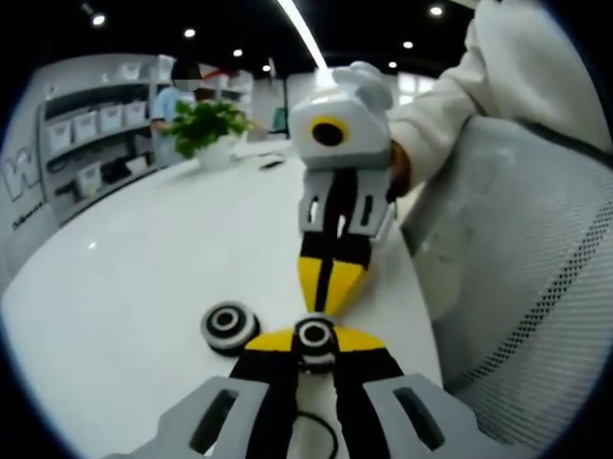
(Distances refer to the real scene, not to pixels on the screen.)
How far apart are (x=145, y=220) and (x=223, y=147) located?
496mm

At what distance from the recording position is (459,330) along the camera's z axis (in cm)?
13.3

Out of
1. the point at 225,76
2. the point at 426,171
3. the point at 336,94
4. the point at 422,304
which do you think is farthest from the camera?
the point at 225,76

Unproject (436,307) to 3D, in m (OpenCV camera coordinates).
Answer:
(0.139, 0.083, 0.178)

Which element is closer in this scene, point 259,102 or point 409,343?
point 409,343

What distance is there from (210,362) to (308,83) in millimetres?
5356

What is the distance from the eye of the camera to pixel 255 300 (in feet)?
0.563

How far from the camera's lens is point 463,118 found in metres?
0.190

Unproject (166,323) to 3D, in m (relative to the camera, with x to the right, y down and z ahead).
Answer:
(-0.126, 0.084, 0.140)

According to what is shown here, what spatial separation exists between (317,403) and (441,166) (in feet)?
0.945

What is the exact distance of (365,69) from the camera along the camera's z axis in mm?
115

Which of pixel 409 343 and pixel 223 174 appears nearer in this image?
pixel 409 343

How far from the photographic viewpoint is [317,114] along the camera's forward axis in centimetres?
12.5

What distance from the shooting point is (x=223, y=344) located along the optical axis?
0.113m

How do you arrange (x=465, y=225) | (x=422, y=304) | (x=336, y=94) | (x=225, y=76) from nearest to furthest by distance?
(x=336, y=94)
(x=422, y=304)
(x=465, y=225)
(x=225, y=76)

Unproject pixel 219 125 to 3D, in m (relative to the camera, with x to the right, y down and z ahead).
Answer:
(-0.326, -0.387, 0.650)

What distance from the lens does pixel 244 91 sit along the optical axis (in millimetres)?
3645

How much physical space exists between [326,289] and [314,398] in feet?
0.267

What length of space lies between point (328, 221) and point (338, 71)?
0.126 metres

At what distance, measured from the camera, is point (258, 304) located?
6.59 inches

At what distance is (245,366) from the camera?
6.5cm

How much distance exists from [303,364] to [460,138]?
1.002 feet

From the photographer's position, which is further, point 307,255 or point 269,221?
point 269,221
